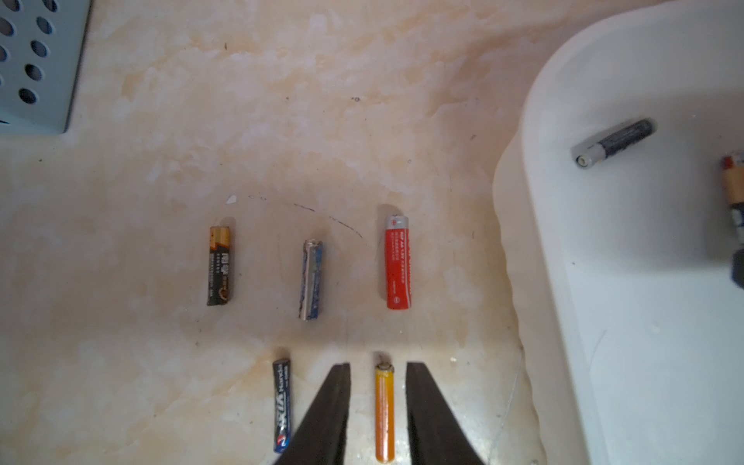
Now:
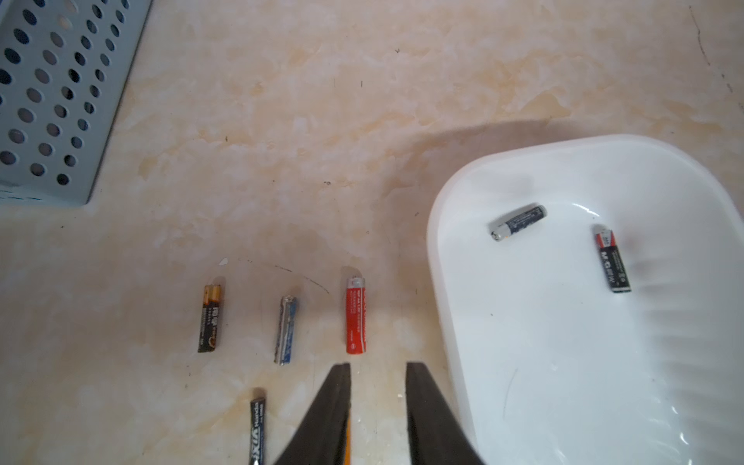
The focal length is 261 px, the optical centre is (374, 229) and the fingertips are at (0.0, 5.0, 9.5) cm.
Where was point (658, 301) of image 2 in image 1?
out of view
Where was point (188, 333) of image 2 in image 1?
[195, 283]
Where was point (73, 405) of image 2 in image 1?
[74, 363]
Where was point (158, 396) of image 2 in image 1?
[166, 354]
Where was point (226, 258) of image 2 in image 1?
[234, 195]
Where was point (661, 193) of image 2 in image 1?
out of view
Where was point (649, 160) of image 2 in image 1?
out of view
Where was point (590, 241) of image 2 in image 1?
[714, 167]
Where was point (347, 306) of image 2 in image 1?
[387, 252]
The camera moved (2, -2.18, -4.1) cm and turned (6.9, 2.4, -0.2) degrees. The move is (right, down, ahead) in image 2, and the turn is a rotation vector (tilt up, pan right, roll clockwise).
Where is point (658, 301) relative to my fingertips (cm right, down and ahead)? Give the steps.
Same point in image 1: out of view, so can't triangulate
Depth ≈ 18.1 cm
Right of the camera ≈ 19.8 cm
Down from the camera ≈ 4.7 cm
Offset = (right, down, depth) − fingertips = (19.8, 4.7, 18.1) − (0.0, 5.0, 9.5) = (19.8, -0.3, 8.6) cm
Is that point where the fingertips would close? no
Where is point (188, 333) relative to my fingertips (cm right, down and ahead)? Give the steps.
Same point in image 1: (195, 283)
Lens distortion: small
Corrected for the turn = (195, 283) rotated by (-6.9, -2.4, 0.2) degrees = (172, 318)
Parallax in x = 172 − 188 = -16 px
Pixels from centre = 172 − 374 = -202 px
Depth = (focal length × move right − pixels from centre × move ahead) ÷ parallax = (261 × 2 − (-202) × (-4.1)) ÷ (-16) = (522 − 828.2) ÷ (-16) = -306.2 ÷ (-16) = 19.1 cm
Right of the camera ≈ -13.6 cm
Down from the camera ≈ 7.1 cm
Offset = (right, down, depth) − fingertips = (-13.6, 7.1, 19.1) − (0.0, 5.0, 9.5) = (-13.6, 2.1, 9.6) cm
Is that point where the fingertips would close? no
